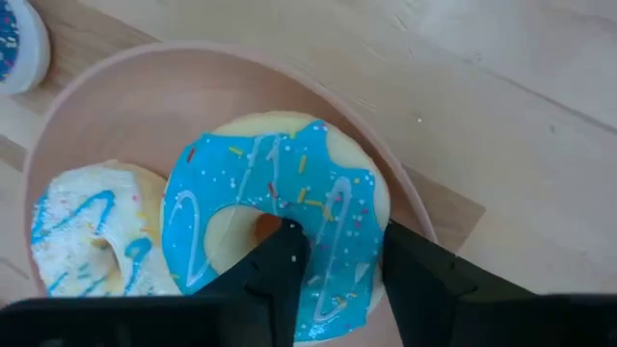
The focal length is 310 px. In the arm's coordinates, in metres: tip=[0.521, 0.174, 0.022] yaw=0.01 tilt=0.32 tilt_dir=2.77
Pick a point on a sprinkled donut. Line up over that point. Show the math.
Sprinkled donut: at (277, 165)
Where the gripper would land: (337, 229)
Gap right in the image ≈ -0.017 m
Gap up in the image ≈ 0.024 m
Image right, in the arm's axes = (cos(yaw), sin(yaw)) = (cos(0.01), sin(0.01)) = (1.000, 0.010)
Image up, in the arm's axes = (-sin(yaw), cos(yaw)) = (-0.010, 1.000)
Move = gap right · image right + gap up · image up = -0.017 · (1.000, 0.010) + 0.024 · (-0.010, 1.000) = (-0.017, 0.024) m
Target = tip + move = (0.521, 0.174) + (-0.017, 0.024) = (0.504, 0.198) m
Length of the move = √((-0.017)² + 0.024²) = 0.029 m
Lined up already (within 0.02 m)? 0.029 ≥ 0.02, so no
